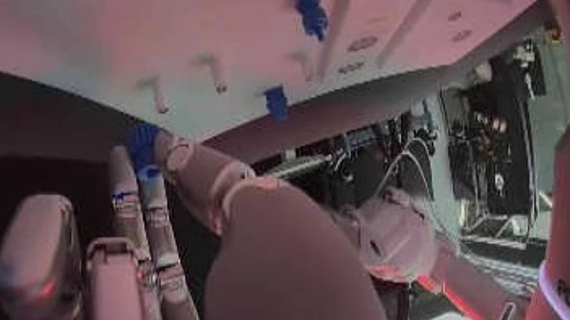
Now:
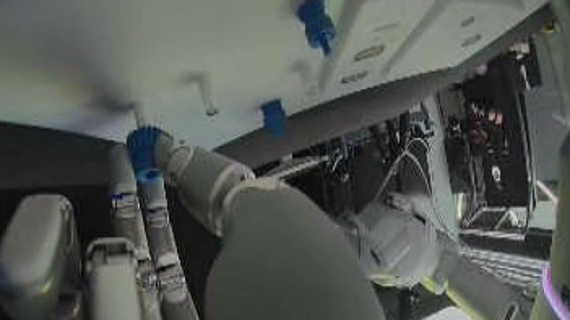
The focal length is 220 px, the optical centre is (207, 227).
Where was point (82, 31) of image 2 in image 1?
[117, 10]
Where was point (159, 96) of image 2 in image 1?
[174, 75]
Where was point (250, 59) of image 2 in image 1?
[255, 45]
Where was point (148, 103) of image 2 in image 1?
[163, 81]
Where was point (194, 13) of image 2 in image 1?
[208, 3]
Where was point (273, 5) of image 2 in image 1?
out of view
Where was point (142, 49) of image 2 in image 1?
[163, 30]
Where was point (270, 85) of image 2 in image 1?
[272, 71]
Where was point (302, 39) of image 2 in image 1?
[300, 29]
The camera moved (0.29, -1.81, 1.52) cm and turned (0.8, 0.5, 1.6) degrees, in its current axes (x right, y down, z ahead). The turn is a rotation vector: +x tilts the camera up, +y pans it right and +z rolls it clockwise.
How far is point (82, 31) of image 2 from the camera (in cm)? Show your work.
In image 1: (117, 10)
Lens distortion: too large to triangulate
Depth: about 6.1 cm
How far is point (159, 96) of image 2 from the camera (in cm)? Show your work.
In image 1: (174, 75)
Lens distortion: too large to triangulate
Depth: about 12.6 cm
